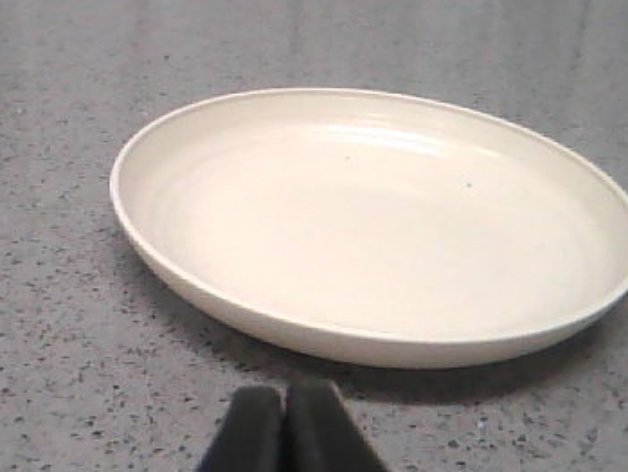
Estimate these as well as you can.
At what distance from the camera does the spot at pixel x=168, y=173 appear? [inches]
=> 14.0 inches
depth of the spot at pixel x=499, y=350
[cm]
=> 26.5 centimetres
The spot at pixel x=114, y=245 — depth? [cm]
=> 33.4 centimetres
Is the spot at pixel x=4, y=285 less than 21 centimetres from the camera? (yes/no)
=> no
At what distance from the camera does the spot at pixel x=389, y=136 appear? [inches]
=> 16.4 inches
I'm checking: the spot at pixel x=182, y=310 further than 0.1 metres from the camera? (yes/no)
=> yes
